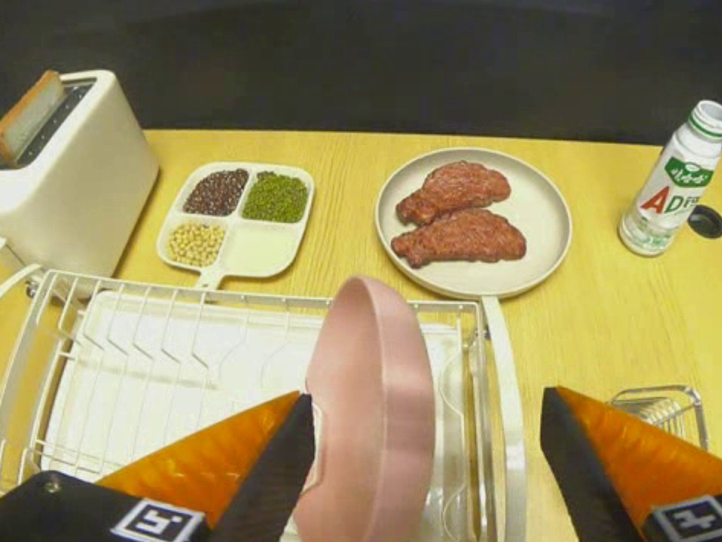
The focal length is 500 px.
- Is the surface at x=307, y=84 further away from the camera than the wooden counter seen at x=693, y=321? Yes or no?
= Yes
- Distance from the bottle seen at x=678, y=182 to the wooden counter seen at x=693, y=321? Give it in millimeters.
= 165
- is the surface at x=292, y=66 behind the bottle seen at x=678, y=182 depth-wise
Yes or no?
= Yes
- Looking at this photo, what's the depth of the dish rack seen at x=54, y=365? Give it in millimeters.
= 418
- For this image, determine the depth of the surface at x=574, y=74. Give it in millimeters.
= 531
- distance from camera to the surface at x=554, y=358? Give it in millimeters.
= 421
